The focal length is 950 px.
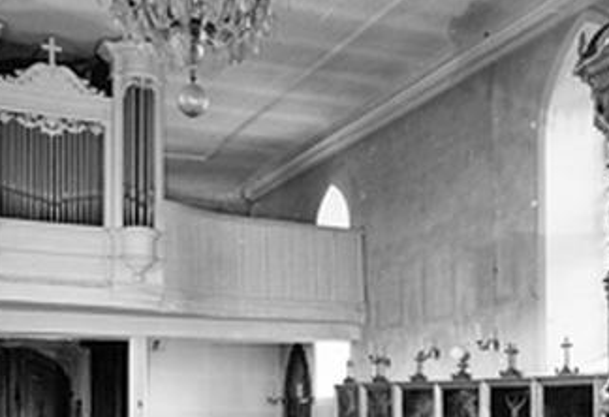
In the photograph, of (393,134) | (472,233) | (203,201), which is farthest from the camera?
(203,201)

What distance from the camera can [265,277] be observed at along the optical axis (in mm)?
13461

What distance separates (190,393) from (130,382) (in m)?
4.11

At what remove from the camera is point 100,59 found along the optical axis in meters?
12.2

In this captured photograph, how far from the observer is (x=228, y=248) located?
522 inches

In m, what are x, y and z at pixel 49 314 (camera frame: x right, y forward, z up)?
(-3.22, 11.96, -1.35)

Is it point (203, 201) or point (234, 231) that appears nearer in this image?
point (234, 231)

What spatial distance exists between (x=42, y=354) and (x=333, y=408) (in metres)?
5.47

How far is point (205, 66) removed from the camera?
12455 millimetres

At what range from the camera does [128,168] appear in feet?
38.6

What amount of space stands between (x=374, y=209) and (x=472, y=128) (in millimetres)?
2775

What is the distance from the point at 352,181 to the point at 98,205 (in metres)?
4.64

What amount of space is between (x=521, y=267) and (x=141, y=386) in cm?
591

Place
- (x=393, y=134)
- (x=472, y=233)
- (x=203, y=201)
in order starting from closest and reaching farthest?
(x=472, y=233)
(x=393, y=134)
(x=203, y=201)

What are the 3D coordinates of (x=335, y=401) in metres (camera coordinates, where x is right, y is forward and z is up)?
(0.48, 14.57, -3.00)

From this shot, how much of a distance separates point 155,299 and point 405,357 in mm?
3518

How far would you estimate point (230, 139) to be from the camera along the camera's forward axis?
1612 centimetres

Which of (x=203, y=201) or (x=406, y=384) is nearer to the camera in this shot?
(x=406, y=384)

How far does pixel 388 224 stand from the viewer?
536 inches

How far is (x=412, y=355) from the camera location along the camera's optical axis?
499 inches

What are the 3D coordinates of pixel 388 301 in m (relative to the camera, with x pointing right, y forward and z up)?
(1.19, 13.44, -1.33)

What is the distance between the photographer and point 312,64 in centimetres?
1236

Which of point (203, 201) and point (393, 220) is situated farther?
point (203, 201)
